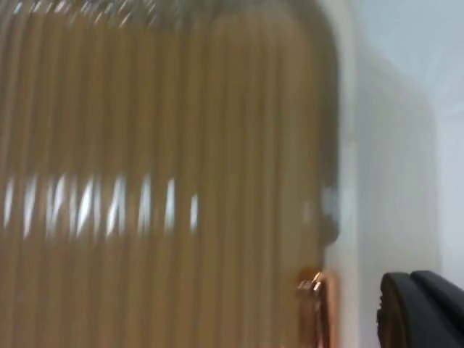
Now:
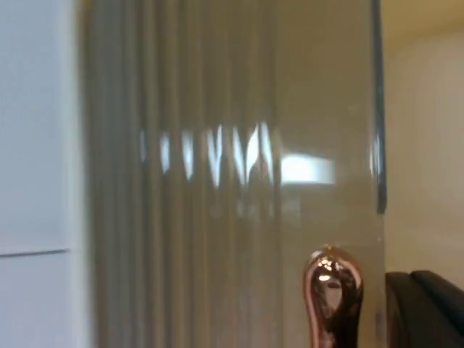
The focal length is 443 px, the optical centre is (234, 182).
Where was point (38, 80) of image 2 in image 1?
out of view
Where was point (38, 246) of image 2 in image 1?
out of view
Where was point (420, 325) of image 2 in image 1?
on the gripper
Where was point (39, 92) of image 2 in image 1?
out of view
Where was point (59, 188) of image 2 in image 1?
out of view
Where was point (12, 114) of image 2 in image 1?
out of view
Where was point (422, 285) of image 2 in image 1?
on the gripper
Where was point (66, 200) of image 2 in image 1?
out of view
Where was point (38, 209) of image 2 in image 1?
out of view
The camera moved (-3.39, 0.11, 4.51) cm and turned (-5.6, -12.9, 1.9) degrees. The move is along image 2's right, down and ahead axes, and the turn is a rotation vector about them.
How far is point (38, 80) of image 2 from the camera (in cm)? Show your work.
In image 1: out of view, so can't triangulate
Depth ~ 39.3 cm
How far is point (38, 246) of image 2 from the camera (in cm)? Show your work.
In image 1: out of view, so can't triangulate
Depth ~ 40.2 cm
